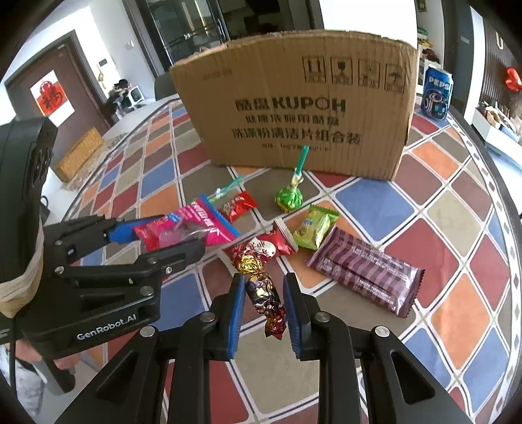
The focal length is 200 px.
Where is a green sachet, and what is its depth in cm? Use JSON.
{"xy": [318, 224], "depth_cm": 16.4}
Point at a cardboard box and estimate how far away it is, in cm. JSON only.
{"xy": [260, 98], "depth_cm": 15.6}
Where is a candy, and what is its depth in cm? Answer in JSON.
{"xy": [385, 279], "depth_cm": 13.2}
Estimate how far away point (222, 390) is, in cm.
11.5
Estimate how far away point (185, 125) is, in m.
0.399
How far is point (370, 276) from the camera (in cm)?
13.6
